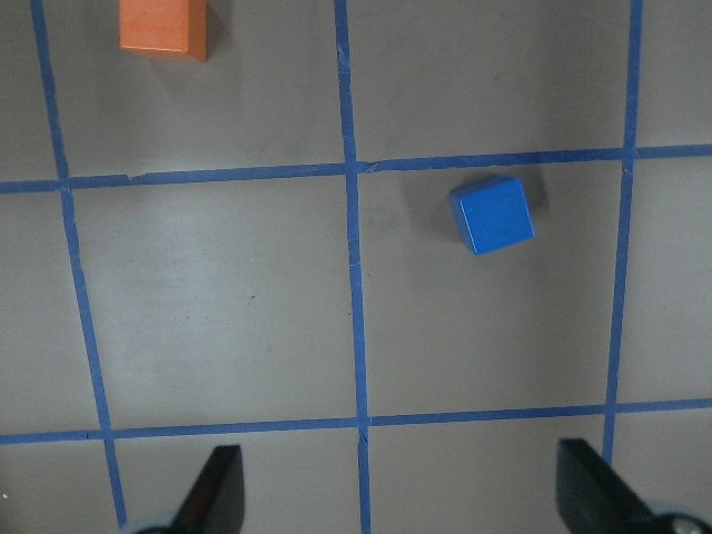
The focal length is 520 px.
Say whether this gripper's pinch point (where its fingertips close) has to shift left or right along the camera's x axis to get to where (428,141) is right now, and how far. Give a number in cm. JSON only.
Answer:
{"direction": "right", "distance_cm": 4.8}

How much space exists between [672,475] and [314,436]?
0.360 m

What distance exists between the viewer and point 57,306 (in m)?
0.468

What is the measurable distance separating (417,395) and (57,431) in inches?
13.72

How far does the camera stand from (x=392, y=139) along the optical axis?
1.438 ft

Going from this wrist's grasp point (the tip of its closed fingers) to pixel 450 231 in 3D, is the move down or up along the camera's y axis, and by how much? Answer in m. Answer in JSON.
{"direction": "up", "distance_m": 0.089}

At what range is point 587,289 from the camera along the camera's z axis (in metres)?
0.470

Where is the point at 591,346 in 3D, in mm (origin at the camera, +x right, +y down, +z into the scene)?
(217, 74, 482)

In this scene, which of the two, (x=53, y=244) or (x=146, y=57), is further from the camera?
(x=53, y=244)

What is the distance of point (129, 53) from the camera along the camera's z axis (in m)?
0.421

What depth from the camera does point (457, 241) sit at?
1.505ft

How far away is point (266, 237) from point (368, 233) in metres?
0.090

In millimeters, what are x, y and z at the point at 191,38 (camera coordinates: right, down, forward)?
(-123, -169, 382)

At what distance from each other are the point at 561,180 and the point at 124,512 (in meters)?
0.526

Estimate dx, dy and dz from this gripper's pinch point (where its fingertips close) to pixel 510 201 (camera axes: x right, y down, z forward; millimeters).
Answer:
(107, -109, 244)

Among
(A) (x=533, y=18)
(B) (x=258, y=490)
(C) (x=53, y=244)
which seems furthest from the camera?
(B) (x=258, y=490)

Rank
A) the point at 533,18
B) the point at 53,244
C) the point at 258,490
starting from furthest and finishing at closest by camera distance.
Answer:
the point at 258,490
the point at 53,244
the point at 533,18

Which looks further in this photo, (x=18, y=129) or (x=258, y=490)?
(x=258, y=490)

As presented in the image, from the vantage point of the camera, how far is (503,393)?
492 mm

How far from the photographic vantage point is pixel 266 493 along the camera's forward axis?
1.688 ft

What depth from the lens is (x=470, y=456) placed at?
0.507 m

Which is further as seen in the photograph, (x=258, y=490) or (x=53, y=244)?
(x=258, y=490)

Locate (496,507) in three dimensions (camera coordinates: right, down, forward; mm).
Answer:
(139, 243, 521)

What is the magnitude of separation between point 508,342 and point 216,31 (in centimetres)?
36.9

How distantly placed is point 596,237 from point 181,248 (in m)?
0.368

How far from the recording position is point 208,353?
48.0 centimetres

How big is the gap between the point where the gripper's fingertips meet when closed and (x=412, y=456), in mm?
372
